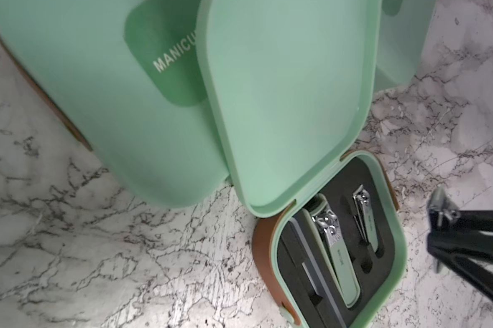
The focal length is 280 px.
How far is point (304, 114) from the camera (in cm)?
13.8
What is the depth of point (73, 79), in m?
0.10
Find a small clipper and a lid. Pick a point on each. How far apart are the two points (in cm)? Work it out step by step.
Small clipper: pixel (361, 198), depth ~ 19.0 cm
Lid: pixel (288, 13), depth ~ 10.5 cm
Gap across the image ~ 9.5 cm
Depth gap = 19.0 - 10.5 = 8.5 cm
Straight-line distance = sqrt(gap across the image**2 + depth gap**2) = sqrt(9.5**2 + 8.5**2) = 12.7 cm
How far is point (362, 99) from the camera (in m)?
0.16
